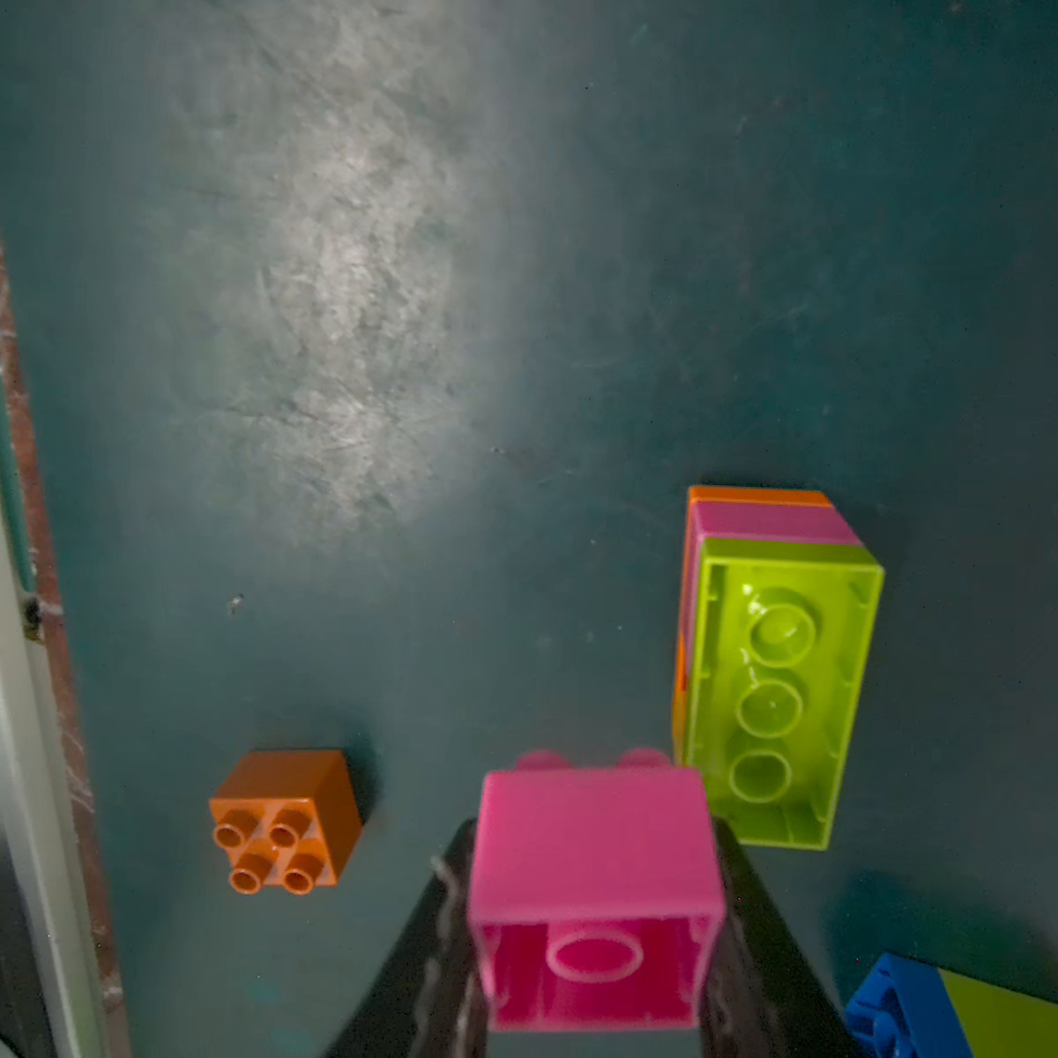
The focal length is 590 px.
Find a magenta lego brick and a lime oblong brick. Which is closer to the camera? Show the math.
Magenta lego brick: pixel (596, 883), depth ≈ 7.5 cm
Lime oblong brick: pixel (785, 611), depth ≈ 11.7 cm
Compare the depths: 7.5 < 11.7
Closer: magenta lego brick
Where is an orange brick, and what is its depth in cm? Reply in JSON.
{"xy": [285, 813], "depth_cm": 17.4}
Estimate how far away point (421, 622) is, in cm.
17.1
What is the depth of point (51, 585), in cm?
17.8
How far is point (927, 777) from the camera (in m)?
0.175
